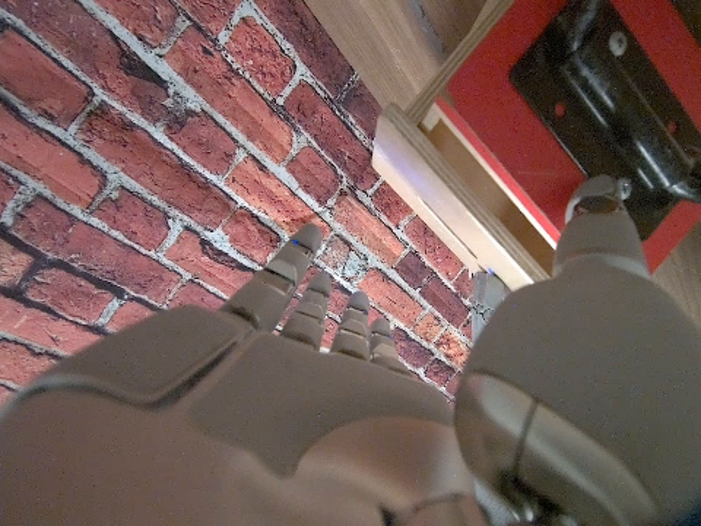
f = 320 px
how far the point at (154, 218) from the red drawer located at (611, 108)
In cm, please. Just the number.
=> 56.2
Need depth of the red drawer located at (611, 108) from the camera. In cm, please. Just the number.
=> 10.8
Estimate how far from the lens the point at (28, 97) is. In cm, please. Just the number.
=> 45.3
